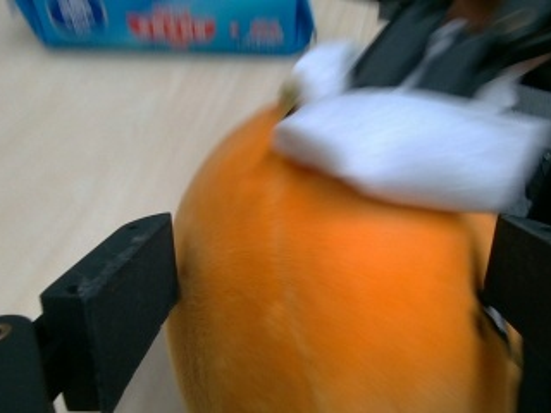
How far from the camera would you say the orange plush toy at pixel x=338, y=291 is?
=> ~79 millimeters
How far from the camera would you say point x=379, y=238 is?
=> ~83 millimeters
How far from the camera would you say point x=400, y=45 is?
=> ~89 millimeters
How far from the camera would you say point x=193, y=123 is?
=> ~250 millimeters
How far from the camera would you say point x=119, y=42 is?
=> ~274 millimeters
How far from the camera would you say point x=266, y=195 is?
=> ~92 millimeters
